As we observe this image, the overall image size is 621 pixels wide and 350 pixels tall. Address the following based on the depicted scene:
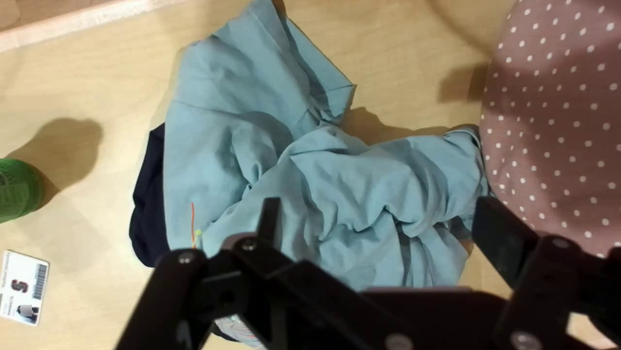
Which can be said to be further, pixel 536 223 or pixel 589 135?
pixel 536 223

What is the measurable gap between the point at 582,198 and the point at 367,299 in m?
0.25

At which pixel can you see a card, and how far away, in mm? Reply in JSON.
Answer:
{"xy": [24, 287], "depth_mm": 420}

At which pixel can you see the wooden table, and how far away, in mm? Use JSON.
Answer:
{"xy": [413, 43], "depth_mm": 366}

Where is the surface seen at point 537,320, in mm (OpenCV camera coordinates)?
(47, 30, 74)

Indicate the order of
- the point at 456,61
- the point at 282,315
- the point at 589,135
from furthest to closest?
the point at 456,61
the point at 589,135
the point at 282,315

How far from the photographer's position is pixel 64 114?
1.283 feet

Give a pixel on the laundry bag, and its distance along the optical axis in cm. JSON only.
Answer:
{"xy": [558, 136], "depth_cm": 27.3}

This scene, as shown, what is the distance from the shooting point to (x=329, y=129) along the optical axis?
0.32m

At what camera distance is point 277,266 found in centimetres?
10.1

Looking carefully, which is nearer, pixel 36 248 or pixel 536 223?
pixel 536 223

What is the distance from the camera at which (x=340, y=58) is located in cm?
37.0

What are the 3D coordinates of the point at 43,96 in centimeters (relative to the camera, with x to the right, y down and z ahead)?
(-29.5, -8.7, 39.0)

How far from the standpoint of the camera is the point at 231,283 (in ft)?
0.37

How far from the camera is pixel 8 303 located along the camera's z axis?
0.42 meters

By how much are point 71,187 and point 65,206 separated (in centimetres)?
2.3

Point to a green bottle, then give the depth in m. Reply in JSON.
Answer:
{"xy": [17, 189], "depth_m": 0.368}

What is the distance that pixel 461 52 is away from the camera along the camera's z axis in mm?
364

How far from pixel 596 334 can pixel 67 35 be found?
665 millimetres

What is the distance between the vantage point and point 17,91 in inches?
15.35
